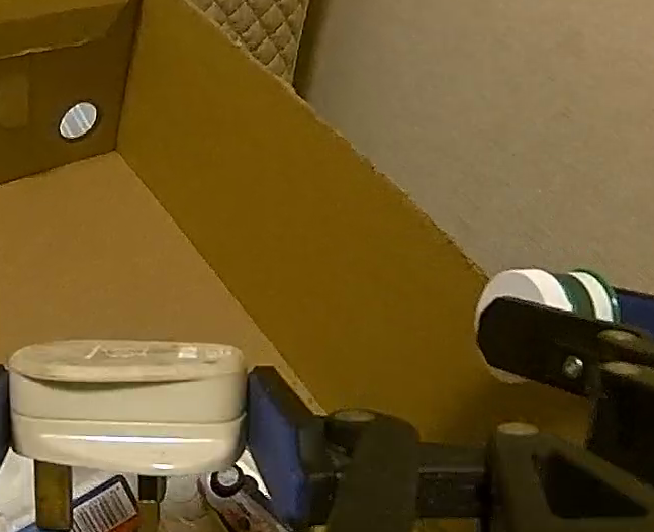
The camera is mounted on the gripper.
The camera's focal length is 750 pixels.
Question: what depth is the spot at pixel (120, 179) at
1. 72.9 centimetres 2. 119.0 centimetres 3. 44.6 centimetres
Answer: 3.

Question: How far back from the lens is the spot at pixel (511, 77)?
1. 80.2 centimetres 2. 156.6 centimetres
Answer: 1.

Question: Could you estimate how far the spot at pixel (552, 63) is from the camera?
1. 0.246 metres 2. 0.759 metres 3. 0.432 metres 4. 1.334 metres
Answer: 2.

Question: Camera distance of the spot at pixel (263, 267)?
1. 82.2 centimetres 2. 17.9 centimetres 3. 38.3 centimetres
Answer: 3.

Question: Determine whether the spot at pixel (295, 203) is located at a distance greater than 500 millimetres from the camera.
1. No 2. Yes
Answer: 1.

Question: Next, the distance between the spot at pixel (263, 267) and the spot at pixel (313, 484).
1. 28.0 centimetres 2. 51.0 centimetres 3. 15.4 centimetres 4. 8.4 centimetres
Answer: 1.

